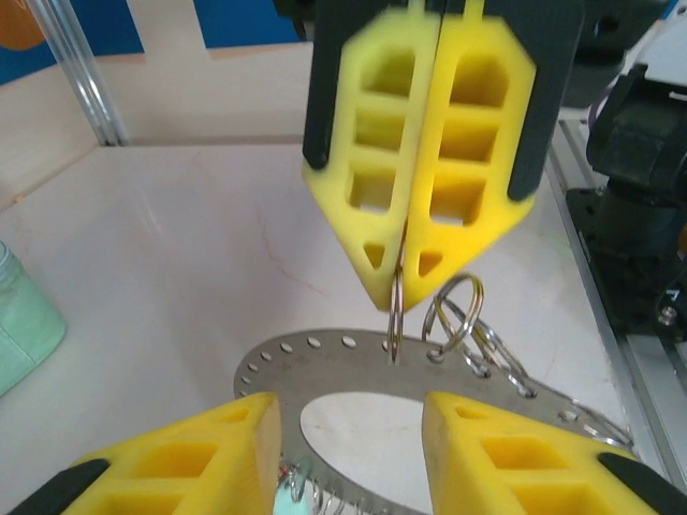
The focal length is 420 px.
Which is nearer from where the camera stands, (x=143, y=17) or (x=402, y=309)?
(x=402, y=309)

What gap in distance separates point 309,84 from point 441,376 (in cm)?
8.6

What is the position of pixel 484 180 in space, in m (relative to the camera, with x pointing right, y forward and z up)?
(0.029, 0.086, 0.016)

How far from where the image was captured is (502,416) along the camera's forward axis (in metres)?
0.077

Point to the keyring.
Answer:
[322,359]

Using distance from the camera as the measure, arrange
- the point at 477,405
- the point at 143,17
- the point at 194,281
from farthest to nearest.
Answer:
the point at 143,17 → the point at 194,281 → the point at 477,405

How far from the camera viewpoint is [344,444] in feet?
0.875

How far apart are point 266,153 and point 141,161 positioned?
0.672 feet

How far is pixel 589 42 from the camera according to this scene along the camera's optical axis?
0.111 metres

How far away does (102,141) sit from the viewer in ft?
2.541

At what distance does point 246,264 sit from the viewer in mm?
423

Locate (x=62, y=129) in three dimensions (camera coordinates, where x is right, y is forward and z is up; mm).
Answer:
(-471, 700, 214)

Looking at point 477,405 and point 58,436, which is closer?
point 477,405

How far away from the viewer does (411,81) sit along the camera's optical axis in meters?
0.088

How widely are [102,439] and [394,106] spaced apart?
31.0cm

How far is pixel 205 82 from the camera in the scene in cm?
69.1

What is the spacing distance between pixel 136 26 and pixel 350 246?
29.50 inches

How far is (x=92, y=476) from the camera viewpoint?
0.200 ft
